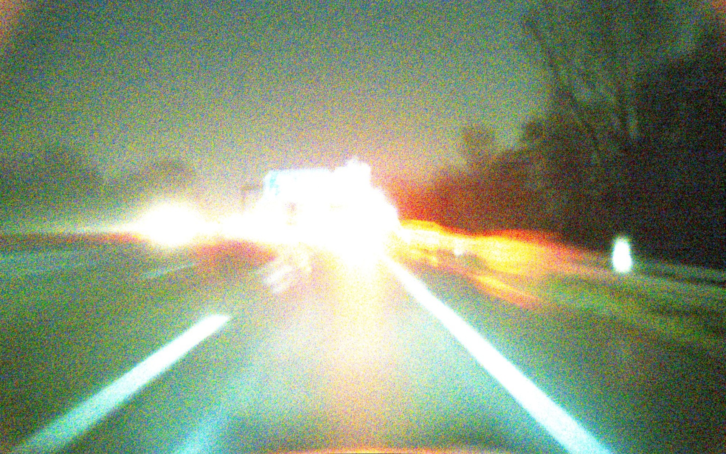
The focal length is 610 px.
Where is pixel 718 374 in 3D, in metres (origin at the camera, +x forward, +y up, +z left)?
(6.50, -1.54, -3.72)

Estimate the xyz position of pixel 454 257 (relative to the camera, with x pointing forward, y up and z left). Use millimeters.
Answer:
(27774, -1476, -3879)

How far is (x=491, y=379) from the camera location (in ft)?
20.1

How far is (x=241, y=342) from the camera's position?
7.84m

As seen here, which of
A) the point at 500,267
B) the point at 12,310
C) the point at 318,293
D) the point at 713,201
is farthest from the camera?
the point at 713,201

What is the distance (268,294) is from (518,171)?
86.7ft

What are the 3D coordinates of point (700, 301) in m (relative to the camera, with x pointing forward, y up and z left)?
(9.64, -1.18, -5.24)

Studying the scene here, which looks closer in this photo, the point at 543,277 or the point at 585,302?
the point at 585,302

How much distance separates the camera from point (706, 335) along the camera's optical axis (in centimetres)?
812

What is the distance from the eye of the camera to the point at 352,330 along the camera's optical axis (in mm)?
8822

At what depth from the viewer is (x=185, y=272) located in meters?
17.9

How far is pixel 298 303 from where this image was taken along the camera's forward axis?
38.6 feet

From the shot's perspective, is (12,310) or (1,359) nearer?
(1,359)

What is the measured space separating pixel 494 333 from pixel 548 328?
0.99 metres

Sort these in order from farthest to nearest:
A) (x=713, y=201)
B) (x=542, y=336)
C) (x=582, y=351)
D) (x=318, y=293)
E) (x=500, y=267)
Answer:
1. (x=713, y=201)
2. (x=500, y=267)
3. (x=318, y=293)
4. (x=542, y=336)
5. (x=582, y=351)

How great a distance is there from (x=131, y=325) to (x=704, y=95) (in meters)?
41.7

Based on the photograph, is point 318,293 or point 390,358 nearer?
point 390,358

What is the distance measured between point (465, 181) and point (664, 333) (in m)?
29.8

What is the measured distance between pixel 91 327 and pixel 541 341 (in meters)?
6.38

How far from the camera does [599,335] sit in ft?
28.3

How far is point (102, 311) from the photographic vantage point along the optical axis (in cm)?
1052

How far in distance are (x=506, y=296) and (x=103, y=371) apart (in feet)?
30.0

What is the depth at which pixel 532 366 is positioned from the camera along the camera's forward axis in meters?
6.48
